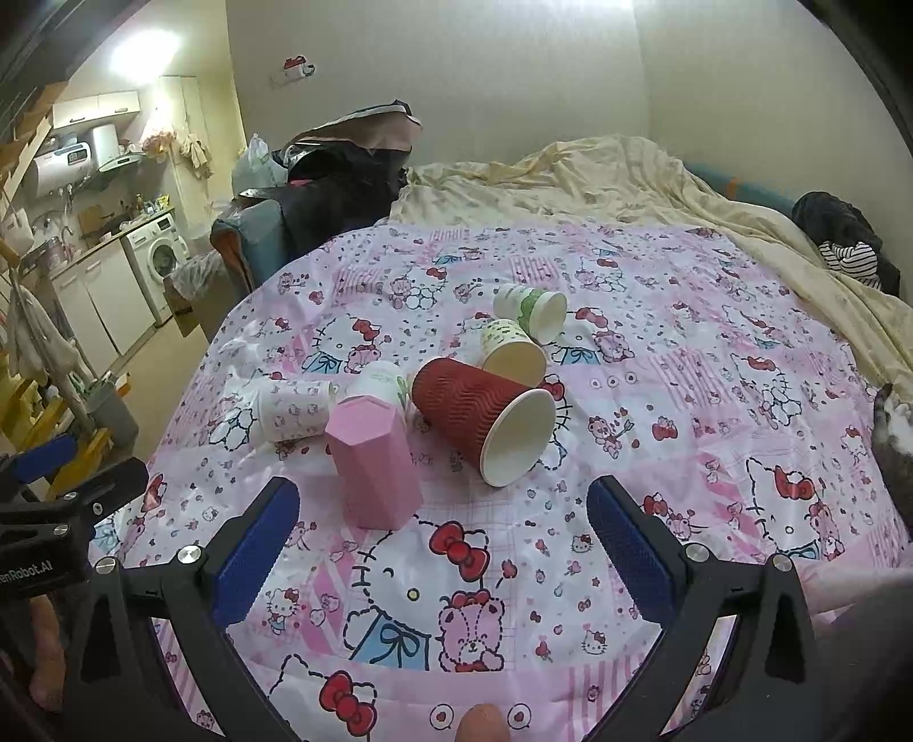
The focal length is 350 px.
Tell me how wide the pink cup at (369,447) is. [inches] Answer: 2 inches.
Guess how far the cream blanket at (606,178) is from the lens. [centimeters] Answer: 115 centimeters.
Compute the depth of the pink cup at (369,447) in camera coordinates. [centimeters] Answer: 22 centimeters.
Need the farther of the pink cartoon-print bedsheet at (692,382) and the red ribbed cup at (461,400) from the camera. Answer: The pink cartoon-print bedsheet.
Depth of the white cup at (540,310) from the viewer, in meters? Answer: 0.42 meters.
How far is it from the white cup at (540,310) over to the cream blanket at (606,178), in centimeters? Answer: 117 centimeters.
